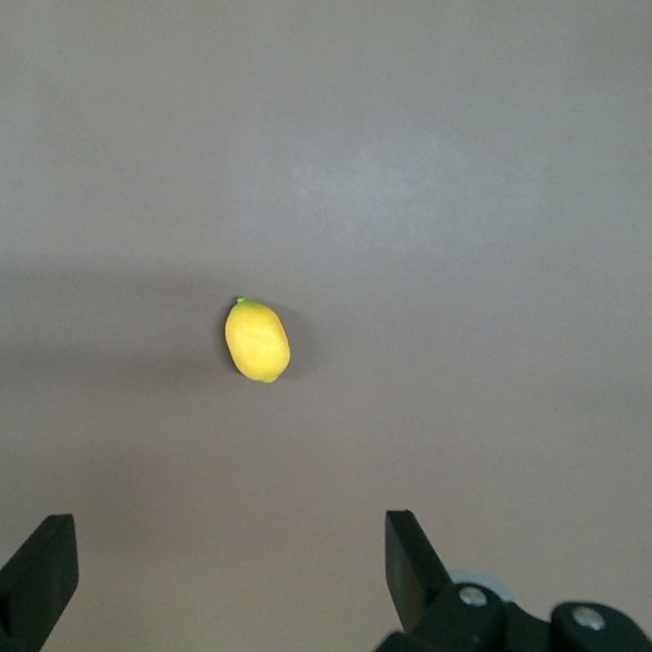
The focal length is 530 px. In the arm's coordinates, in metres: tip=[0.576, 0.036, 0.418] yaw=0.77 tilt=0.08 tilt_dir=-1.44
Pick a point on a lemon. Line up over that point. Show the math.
Lemon: pixel (256, 336)
Spot straight below the gripper: (268, 324)
Error right in the image ≈ -0.013 m
Error up in the image ≈ -0.012 m
Image right, in the arm's axes = (cos(yaw), sin(yaw)) = (cos(0.77), sin(0.77)) = (0.718, 0.696)
Image up, in the arm's axes = (-sin(yaw), cos(yaw)) = (-0.696, 0.718)
Move = error right × image right + error up × image up = -0.013 × (0.718, 0.696) + (-0.012) × (-0.696, 0.718) = (-0.001, -0.018) m
Goal = tip + move = (0.576, 0.036) + (-0.001, -0.018) = (0.575, 0.018) m
Length of the move = √((-0.001)² + (-0.018)²) = 0.018 m
Already lined up (within 0.02 m)? 0.018 < 0.02, so yes
